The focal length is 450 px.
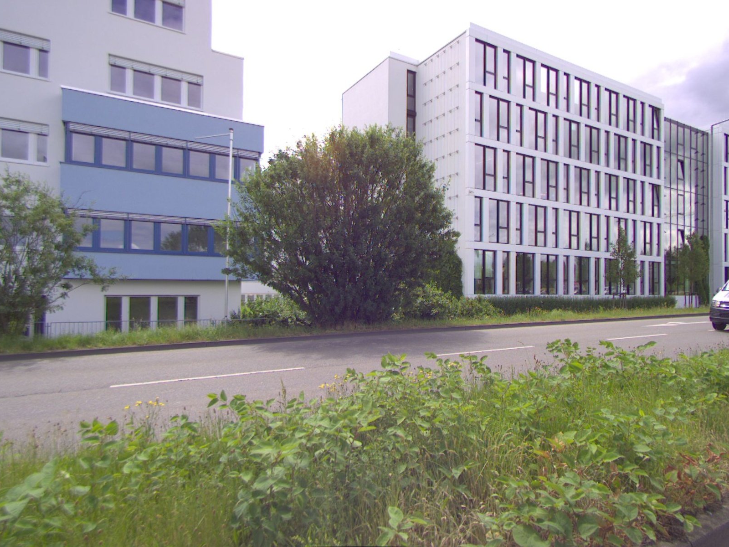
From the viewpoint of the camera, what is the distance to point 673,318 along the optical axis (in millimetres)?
17797

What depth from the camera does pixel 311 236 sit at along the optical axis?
1163 cm

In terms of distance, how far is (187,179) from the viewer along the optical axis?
22.1m

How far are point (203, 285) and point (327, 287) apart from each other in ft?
41.7

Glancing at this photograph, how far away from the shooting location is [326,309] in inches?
520

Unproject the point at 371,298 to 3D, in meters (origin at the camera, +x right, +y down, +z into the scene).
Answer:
(0.22, 0.74, 14.04)

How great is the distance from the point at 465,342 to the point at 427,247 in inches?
147

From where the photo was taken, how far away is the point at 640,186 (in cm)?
4159

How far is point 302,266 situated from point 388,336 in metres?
2.90

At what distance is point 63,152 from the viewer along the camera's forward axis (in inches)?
780

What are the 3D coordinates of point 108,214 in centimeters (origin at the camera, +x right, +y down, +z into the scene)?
(-1163, -255, 2035)

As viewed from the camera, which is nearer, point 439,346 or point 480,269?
point 439,346

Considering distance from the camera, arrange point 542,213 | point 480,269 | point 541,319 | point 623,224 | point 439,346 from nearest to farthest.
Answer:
point 439,346, point 541,319, point 480,269, point 542,213, point 623,224

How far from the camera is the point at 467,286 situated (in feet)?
100

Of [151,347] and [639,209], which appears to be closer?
[151,347]

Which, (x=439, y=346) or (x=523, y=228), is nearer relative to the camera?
(x=439, y=346)

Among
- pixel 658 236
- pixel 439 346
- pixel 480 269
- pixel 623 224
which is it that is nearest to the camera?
pixel 439 346

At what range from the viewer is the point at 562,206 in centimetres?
3547

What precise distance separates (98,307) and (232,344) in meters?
14.1

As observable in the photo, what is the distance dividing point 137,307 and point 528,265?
27106mm

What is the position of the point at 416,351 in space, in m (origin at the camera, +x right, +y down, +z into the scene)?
(1.10, 1.58, 9.43)

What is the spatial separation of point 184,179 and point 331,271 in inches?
488

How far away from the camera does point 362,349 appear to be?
965 cm
